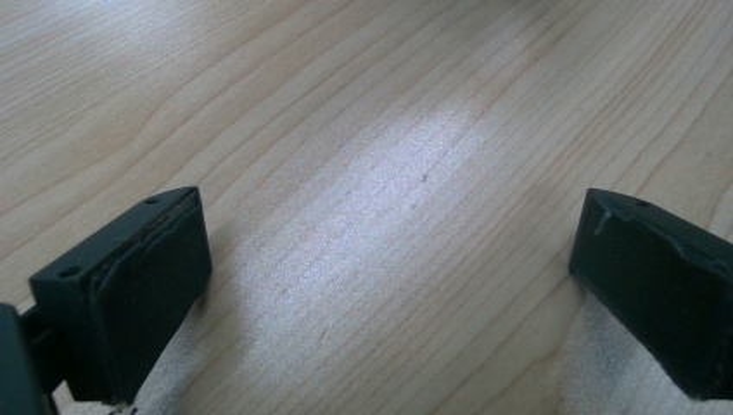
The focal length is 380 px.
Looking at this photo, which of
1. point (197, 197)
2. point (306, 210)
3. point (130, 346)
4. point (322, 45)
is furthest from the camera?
point (322, 45)

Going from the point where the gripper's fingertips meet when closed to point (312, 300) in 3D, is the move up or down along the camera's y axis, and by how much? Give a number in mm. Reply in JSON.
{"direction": "down", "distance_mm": 21}

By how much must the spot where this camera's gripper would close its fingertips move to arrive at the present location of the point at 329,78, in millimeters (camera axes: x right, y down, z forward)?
(-22, -43, 9)

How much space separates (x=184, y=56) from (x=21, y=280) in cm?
7.9

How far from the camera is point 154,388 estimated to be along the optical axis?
0.085 meters

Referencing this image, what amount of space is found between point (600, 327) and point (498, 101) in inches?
2.76

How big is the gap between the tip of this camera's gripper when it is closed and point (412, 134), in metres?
0.024

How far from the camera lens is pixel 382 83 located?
120 mm

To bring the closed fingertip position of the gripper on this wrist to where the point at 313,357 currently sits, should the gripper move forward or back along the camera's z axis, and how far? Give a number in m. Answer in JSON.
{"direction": "back", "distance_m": 0.023}

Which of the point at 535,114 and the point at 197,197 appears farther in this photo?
the point at 535,114

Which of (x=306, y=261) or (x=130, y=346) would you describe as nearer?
(x=130, y=346)

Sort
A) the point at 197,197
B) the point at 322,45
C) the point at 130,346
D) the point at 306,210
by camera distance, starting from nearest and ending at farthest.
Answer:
the point at 130,346
the point at 197,197
the point at 306,210
the point at 322,45

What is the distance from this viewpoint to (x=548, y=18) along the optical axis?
0.435 ft

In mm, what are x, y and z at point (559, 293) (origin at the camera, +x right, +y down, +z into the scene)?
(49, 22, 95)

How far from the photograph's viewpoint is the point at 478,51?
0.413ft

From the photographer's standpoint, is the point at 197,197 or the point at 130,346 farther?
the point at 197,197

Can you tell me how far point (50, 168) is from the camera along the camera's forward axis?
0.106 meters

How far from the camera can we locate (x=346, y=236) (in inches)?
3.94

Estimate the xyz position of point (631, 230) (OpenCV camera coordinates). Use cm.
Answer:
(4.8, 0.4, 6.8)

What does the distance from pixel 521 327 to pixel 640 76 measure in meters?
0.095

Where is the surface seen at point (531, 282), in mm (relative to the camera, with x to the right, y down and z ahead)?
(42, 19, 96)

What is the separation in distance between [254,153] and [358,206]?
3.5 cm

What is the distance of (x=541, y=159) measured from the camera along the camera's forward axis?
0.361 ft

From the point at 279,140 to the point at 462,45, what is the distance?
70 millimetres

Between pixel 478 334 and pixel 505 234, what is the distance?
2.8 centimetres

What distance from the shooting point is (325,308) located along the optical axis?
0.304ft

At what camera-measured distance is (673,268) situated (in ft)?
0.202
